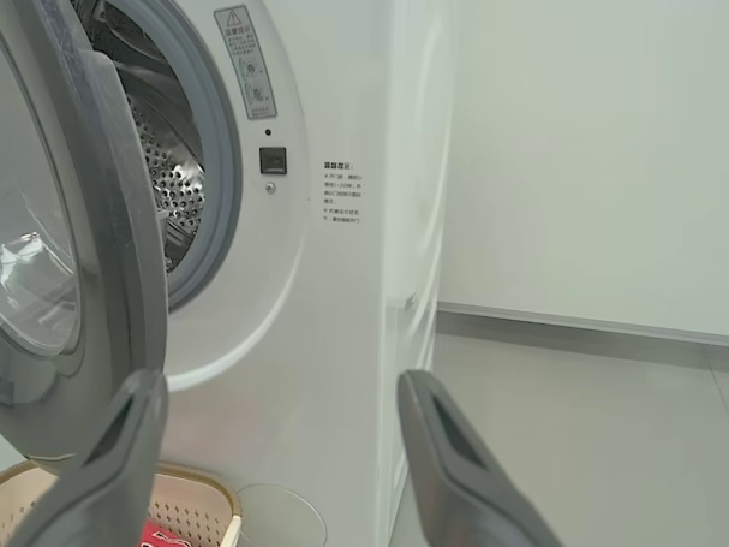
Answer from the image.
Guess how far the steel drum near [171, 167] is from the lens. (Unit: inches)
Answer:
20.4 in
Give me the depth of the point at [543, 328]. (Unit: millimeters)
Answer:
1232 mm
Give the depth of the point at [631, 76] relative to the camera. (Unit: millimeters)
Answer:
941 mm
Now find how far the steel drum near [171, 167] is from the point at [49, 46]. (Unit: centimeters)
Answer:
24.4 cm
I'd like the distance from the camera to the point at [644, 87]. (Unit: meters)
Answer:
0.942 m
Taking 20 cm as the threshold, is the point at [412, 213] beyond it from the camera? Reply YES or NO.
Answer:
YES
